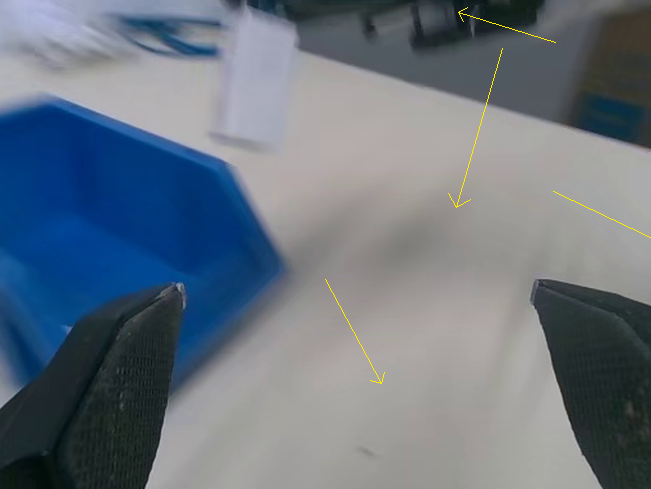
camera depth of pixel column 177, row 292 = 10.0 cm
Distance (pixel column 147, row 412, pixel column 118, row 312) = 1.7 cm
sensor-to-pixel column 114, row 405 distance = 6.8 cm
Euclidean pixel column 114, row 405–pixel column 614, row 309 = 7.6 cm
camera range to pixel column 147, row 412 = 8.1 cm
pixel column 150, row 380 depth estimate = 8.3 cm
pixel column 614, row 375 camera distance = 7.5 cm
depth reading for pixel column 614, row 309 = 7.9 cm
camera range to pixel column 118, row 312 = 7.9 cm
